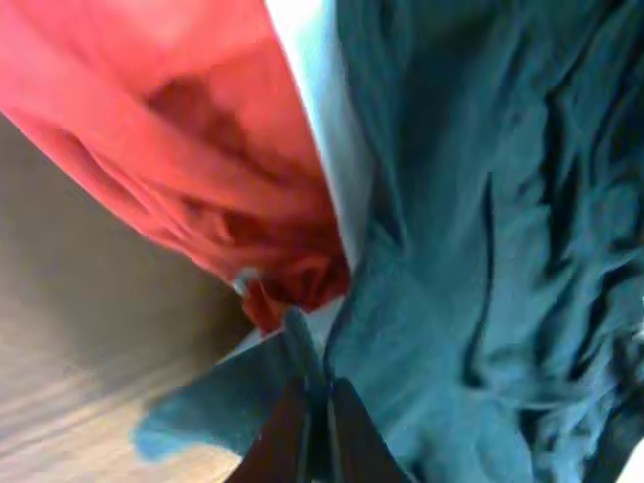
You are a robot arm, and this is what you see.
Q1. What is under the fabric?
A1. A brown surface.

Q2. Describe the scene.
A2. Crumpled pieces of fabric lie on a brown surface, with a strip of white showing between two of the colored areas. Dark gripper fingers reach in from the bottom edge, and the view is rather blurry.

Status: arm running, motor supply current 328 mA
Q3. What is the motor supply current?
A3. 328 mA

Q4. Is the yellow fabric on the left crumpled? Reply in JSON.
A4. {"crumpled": true, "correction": "The fabric on the left is red, not yellow."}

Q5. The dark shirt at 522,203 — depth in cm? Tell me briefly.
A5. Maybe 30.2cm.

